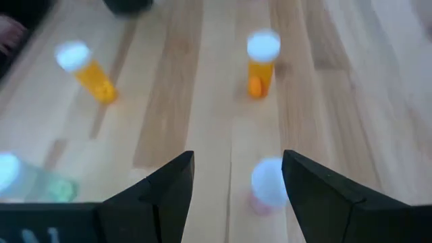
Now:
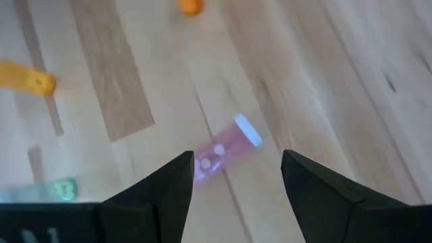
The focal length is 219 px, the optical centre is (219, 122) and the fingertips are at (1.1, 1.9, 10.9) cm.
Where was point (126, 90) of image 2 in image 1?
[170, 128]
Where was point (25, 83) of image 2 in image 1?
[94, 87]
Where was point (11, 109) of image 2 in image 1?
[67, 101]
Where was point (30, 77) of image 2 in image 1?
[101, 85]
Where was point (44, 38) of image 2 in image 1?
[129, 64]
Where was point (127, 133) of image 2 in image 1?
[151, 165]
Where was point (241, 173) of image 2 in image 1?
out of view
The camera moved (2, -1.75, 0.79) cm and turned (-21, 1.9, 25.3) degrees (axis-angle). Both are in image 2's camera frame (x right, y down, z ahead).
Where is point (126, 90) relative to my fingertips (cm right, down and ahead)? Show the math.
Same point in image 1: (170, 128)
Lens distortion: small
Corrected for the turn = (170, 128) rotated by (21, -1.9, -25.3) degrees = (150, 71)
Disparity in x = 150 - 126 = 24 px
Pixels from centre = 150 - 219 = -69 px
Depth = (focal length * move right - pixels from centre * move ahead) / disparity = (219 * 2 - (-69) * 0.79) / 24 = (438 - (-54.51)) / 24 = 492.51 / 24 = 20.5 cm
Right of the camera = (x - centre x) * depth / focal length = (126 - 219) * 20.5 / 219 = -8.7 cm
Down from the camera = (y - centre y) * depth / focal length = (90 - 122) * 20.5 / 219 = -3.0 cm
From the fingertips = (right, down, depth) - fingertips = (-8.7, -3.0, 20.5) - (1.1, 1.9, 10.9) = (-9.8, -4.9, 9.6) cm
Is that point where the fingertips would close? no
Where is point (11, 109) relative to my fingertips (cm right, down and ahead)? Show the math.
Same point in image 1: (67, 101)
Lens distortion: small
Corrected for the turn = (67, 101) rotated by (21, -1.9, -25.3) degrees = (37, 92)
Disparity in x = 37 - 11 = 26 px
Pixels from centre = 37 - 219 = -182 px
Depth = (focal length * move right - pixels from centre * move ahead) / disparity = (219 * 2 - (-182) * 0.79) / 26 = (438 - (-143.78)) / 26 = 581.78 / 26 = 22.4 cm
Right of the camera ~ -21.5 cm
Down from the camera ~ -1.4 cm
From the fingertips = (right, down, depth) - fingertips = (-21.5, -1.4, 22.4) - (1.1, 1.9, 10.9) = (-22.6, -3.3, 11.5) cm
Is that point where the fingertips would close? no
